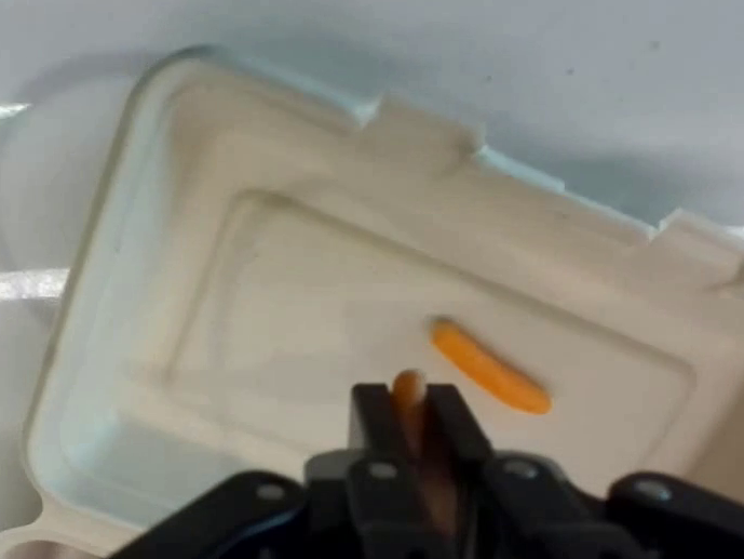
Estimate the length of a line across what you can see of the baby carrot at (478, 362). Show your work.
Physical span ≈ 4.8 cm
Endpoints: (431, 327), (545, 412)
Span in the image = sqrt((545 - 431)^2 + (412 - 327)^2) = 142 px
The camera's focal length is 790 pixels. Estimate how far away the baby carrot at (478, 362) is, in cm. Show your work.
Depth = focal length * physical span / span in the image = 790 * 4.8 / 142 = 26.7 cm
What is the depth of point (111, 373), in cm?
26.0
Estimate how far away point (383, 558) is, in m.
0.097
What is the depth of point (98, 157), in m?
0.240
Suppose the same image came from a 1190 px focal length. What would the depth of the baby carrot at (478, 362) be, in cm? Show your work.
Depth = focal length * physical span / span in the image = 1190 * 4.8 / 142 = 40.2 cm
